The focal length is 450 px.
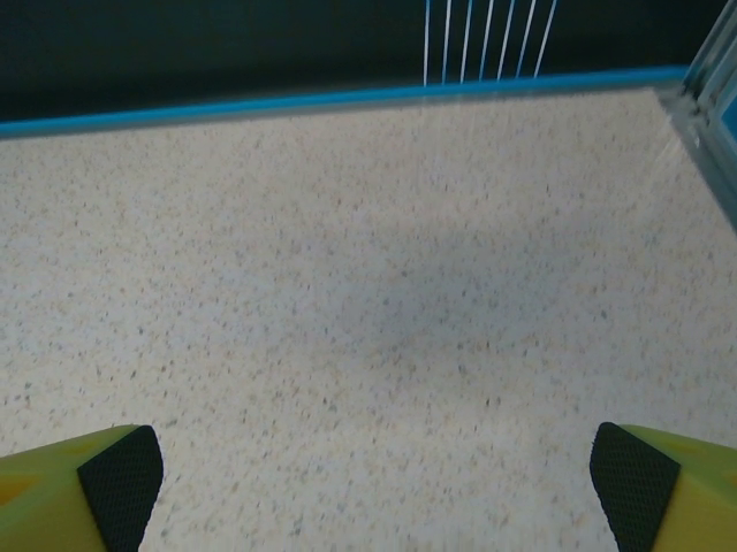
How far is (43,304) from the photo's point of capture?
33.2 cm

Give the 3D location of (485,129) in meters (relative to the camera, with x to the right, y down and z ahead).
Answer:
(0.102, -0.134, 0.397)

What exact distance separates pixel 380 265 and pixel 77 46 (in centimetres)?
35.2

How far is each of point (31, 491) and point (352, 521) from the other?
210 millimetres

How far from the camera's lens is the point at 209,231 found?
0.356 meters

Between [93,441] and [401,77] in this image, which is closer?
[93,441]

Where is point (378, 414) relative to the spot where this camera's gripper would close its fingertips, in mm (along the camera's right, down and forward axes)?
(4, 47, 180)

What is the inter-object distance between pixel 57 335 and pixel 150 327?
68 mm

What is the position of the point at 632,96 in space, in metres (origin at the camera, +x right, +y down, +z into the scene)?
(0.241, -0.170, 0.409)

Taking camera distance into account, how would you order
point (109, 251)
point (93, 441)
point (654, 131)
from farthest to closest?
point (654, 131) → point (109, 251) → point (93, 441)

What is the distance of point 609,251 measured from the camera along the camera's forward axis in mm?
322

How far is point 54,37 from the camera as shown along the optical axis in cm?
40.1

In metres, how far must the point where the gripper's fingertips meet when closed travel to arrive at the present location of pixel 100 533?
0.050

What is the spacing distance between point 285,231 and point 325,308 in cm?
7.7

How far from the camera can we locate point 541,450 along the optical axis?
25.6 cm

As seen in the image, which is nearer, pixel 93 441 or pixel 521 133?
pixel 93 441

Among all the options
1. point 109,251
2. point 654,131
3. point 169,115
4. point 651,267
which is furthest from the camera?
point 169,115

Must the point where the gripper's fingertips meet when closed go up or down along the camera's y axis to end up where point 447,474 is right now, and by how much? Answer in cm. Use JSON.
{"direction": "down", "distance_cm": 7.5}

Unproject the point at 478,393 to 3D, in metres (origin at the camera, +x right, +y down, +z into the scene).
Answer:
(0.066, 0.069, 0.275)

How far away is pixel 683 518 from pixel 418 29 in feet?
1.409

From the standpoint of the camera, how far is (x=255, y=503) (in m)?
0.252

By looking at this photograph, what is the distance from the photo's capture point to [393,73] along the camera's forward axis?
44.0 centimetres

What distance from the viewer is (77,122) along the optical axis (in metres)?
0.448

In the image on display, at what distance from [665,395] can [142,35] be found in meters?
0.498

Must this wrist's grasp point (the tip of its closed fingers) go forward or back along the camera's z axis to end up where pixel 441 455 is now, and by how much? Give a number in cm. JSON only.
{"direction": "forward", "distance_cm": 16.6}

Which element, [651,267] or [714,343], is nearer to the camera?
[714,343]

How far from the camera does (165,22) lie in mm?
394
